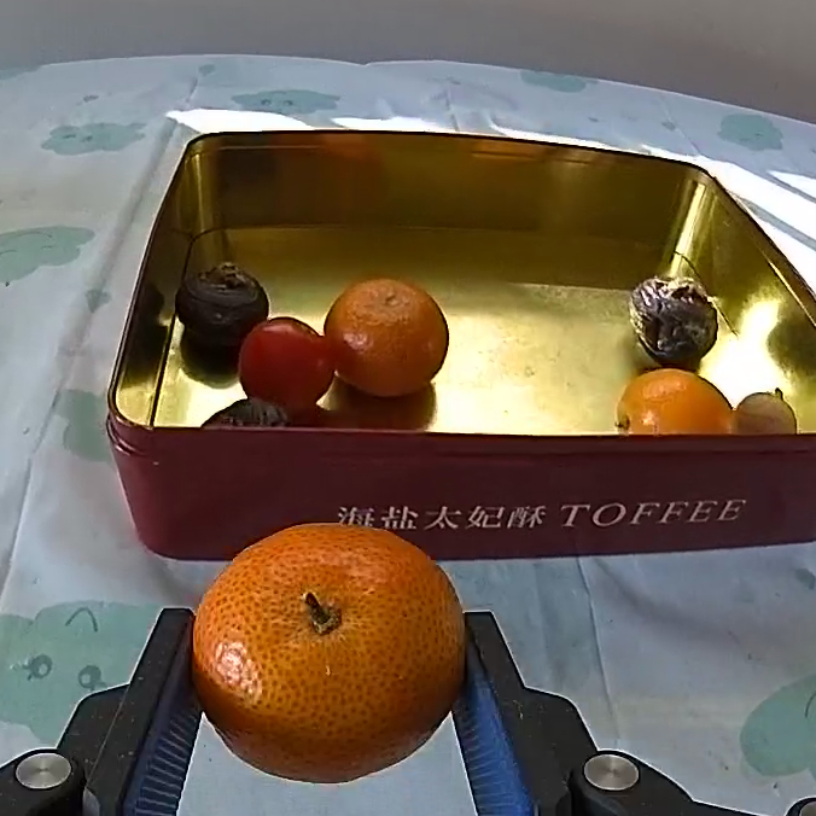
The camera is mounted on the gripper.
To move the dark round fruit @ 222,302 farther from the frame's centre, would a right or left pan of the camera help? right
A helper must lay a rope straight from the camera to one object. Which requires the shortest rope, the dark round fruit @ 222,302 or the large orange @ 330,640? the large orange
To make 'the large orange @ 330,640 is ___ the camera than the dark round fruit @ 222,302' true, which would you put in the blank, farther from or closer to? closer to
